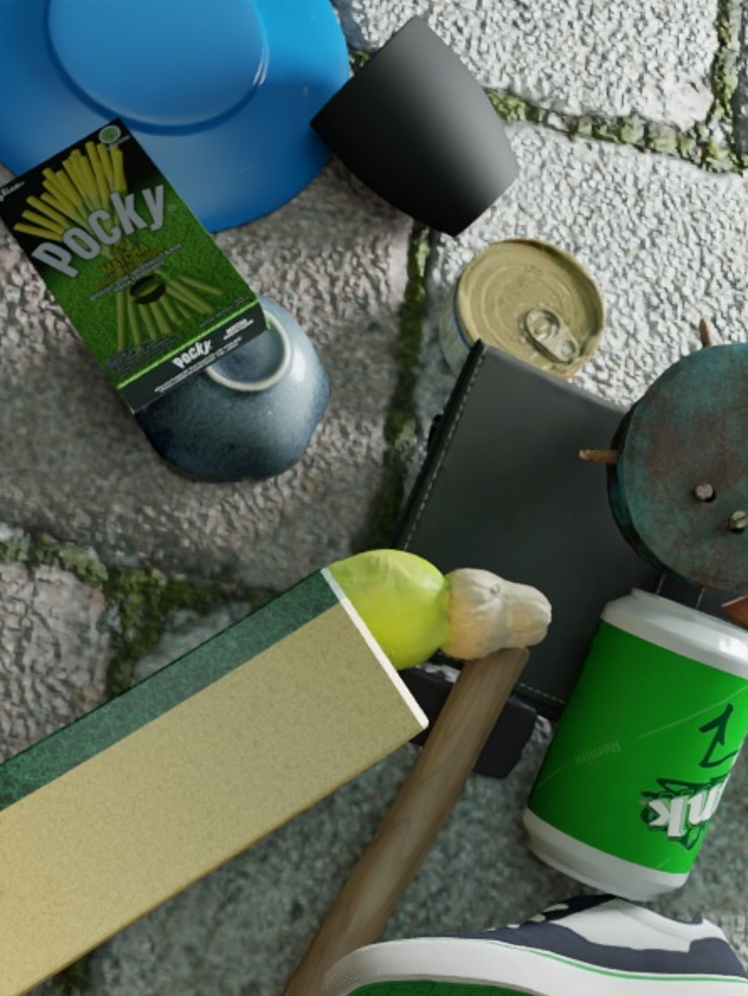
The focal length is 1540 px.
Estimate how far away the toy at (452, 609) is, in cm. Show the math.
Endpoints: (327, 567), (549, 623)
True size ≈ 10.8 cm
Apparent size = √((549 - 327)² + (623 - 567)²) = 229 px
Depth = focal length × true size / apparent size = 1540 × 10.8 / 229 = 72.6 cm
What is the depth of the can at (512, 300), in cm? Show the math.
Endpoints: (440, 318), (605, 318)
True size ≈ 9.2 cm
Apparent size = 605 - 440 = 165 px
Depth = focal length × true size / apparent size = 1540 × 9.2 / 165 = 85.9 cm
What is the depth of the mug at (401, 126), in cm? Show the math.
Endpoints: (362, 64), (494, 203)
True size ≈ 10.8 cm
Apparent size = √((494 - 362)² + (203 - 64)²) = 192 px
Depth = focal length × true size / apparent size = 1540 × 10.8 / 192 = 86.6 cm
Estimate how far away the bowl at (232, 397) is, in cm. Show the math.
Endpoints: (171, 469), (312, 342)
True size ≈ 9.8 cm
Apparent size = √((312 - 171)² + (469 - 342)²) = 190 px
Depth = focal length × true size / apparent size = 1540 × 9.8 / 190 = 79.4 cm
